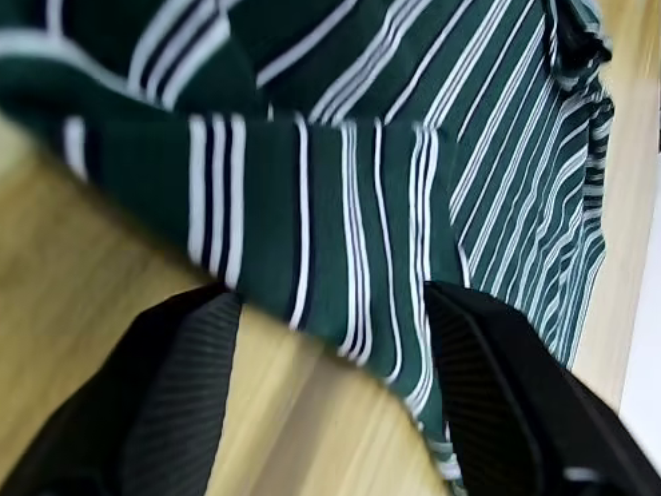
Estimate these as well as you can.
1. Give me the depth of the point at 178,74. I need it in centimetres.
Depth: 8.4 cm.
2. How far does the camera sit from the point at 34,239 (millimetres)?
Approximately 74 mm.
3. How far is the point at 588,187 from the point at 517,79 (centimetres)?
I get 15.9 cm.
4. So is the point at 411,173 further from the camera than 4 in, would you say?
Yes.
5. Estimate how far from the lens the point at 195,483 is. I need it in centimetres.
It's about 7.4 cm away.
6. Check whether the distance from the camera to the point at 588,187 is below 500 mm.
Yes.
